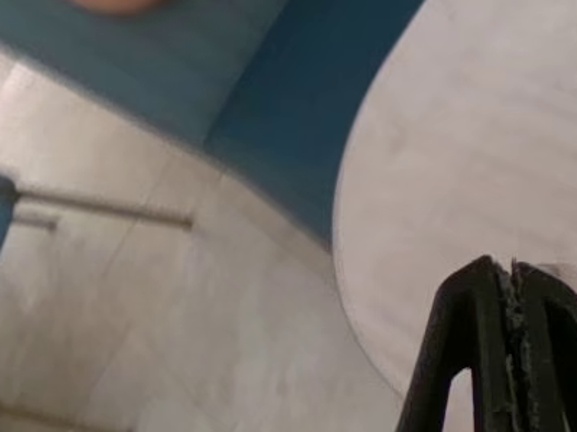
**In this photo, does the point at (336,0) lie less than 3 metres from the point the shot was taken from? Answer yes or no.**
Yes

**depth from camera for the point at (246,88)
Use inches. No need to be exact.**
~49 inches

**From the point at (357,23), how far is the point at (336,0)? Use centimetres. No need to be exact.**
~7 centimetres

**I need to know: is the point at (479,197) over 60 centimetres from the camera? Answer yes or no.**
No

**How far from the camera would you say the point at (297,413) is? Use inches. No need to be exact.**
~59 inches

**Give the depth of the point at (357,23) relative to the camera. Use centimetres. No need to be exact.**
~112 centimetres

